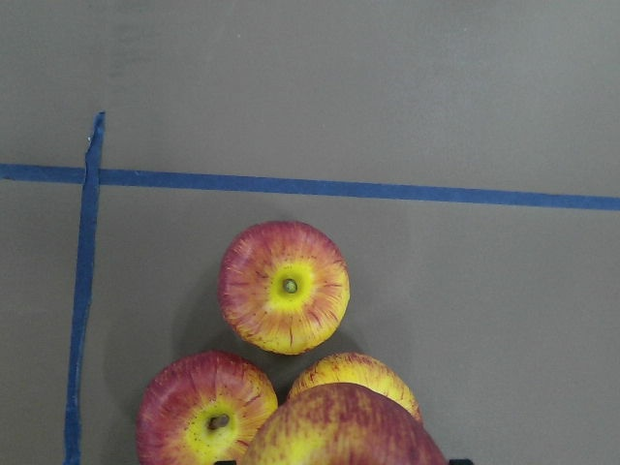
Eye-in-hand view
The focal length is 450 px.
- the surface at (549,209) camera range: 31 cm
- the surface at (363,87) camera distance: 29 cm
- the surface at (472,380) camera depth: 29 cm
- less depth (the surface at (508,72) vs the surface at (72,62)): The surface at (72,62)
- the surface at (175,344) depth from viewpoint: 26 cm
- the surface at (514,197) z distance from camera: 30 cm
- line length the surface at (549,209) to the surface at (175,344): 26 cm
